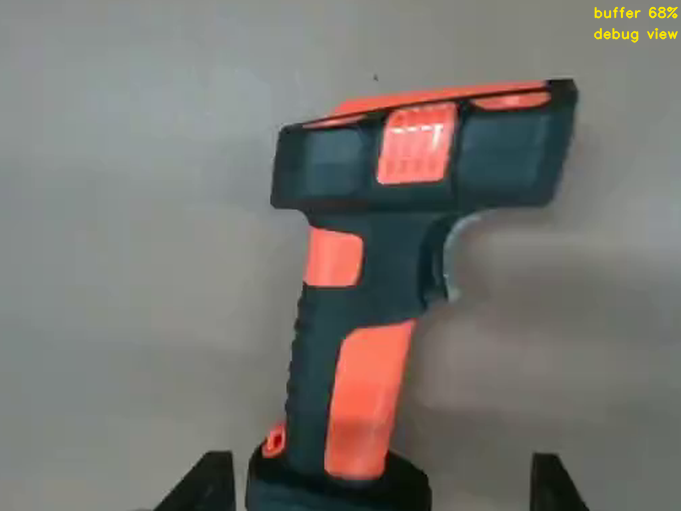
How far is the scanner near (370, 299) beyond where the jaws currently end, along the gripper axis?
2.7 cm or so.
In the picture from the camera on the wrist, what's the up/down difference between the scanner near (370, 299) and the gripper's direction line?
Should be 4.5 cm up.
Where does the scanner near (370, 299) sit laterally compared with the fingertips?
0.6 cm to the left, approximately.
